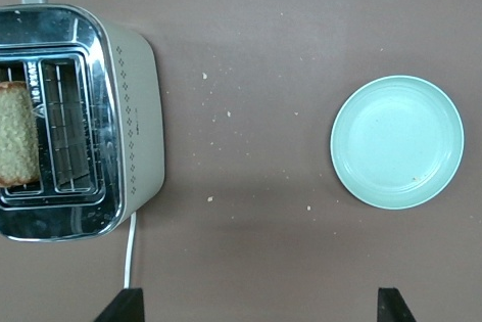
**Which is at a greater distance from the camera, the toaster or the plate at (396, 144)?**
plate

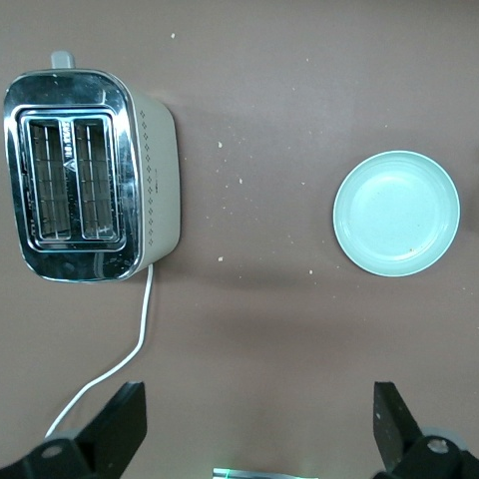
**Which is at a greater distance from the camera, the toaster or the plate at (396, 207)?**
plate

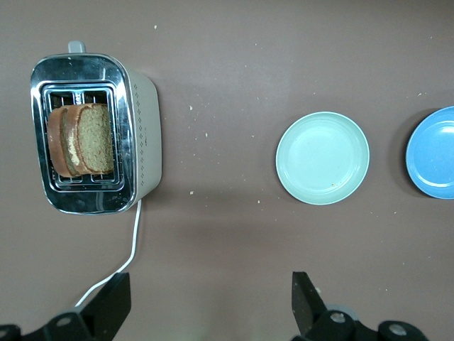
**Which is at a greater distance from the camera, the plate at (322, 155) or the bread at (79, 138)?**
plate

